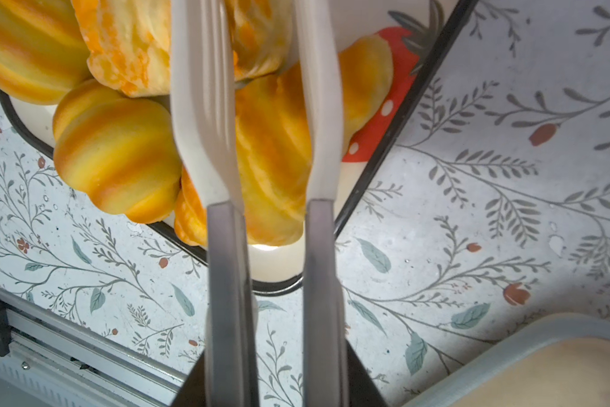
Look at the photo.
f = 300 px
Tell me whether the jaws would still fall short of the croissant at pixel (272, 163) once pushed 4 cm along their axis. yes
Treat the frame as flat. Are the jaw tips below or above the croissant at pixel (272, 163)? below
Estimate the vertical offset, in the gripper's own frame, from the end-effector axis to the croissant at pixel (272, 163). up 3.6 cm
